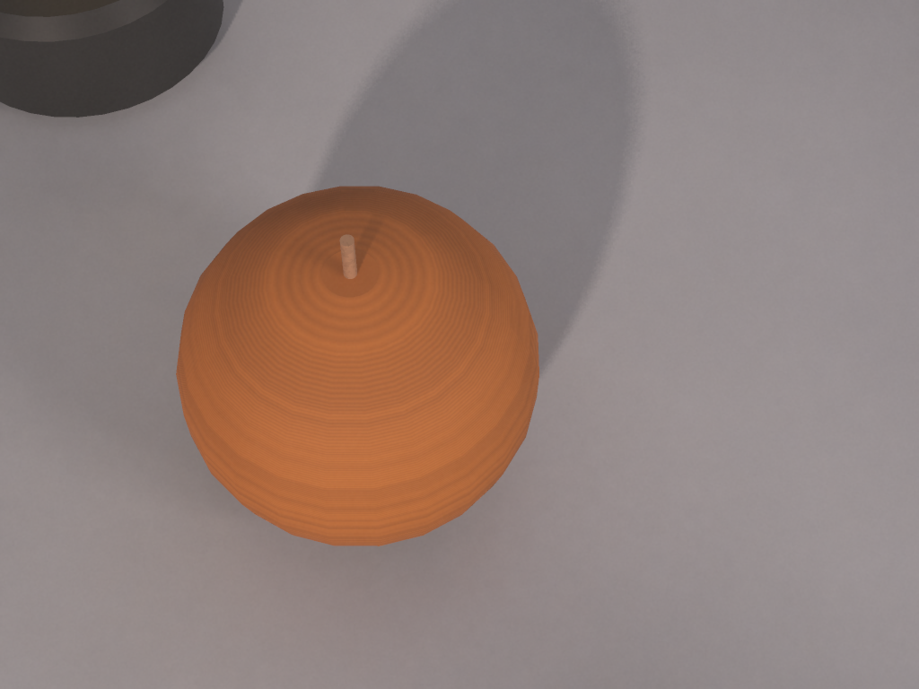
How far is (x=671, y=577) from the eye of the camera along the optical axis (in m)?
0.283

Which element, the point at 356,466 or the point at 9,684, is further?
the point at 9,684

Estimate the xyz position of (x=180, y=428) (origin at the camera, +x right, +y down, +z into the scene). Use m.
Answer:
(-0.062, 0.019, 0.300)

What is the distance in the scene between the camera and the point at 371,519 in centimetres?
24.8

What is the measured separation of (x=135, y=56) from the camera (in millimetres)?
329

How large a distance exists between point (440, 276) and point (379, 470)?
3.7cm

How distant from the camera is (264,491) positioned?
0.248 meters

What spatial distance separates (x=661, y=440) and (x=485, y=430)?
6.6 centimetres

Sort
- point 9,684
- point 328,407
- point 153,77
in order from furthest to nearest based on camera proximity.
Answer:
point 153,77 > point 9,684 > point 328,407

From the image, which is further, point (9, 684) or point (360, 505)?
point (9, 684)

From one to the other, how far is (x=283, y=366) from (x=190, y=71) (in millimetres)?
138

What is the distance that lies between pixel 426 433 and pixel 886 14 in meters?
0.205

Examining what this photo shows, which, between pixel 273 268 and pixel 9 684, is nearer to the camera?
pixel 273 268

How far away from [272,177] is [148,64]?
0.041 metres

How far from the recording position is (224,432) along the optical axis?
0.246 meters

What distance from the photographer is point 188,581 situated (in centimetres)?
28.1

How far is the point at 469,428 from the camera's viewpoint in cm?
24.4

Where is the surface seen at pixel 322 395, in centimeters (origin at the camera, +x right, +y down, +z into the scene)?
(-2.4, 0.9, 23.6)

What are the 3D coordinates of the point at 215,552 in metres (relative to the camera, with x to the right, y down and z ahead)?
(-0.051, 0.044, 0.285)

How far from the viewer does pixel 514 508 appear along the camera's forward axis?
29.1cm

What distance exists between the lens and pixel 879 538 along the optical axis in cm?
28.8

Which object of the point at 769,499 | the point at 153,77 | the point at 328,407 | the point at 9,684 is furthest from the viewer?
the point at 153,77
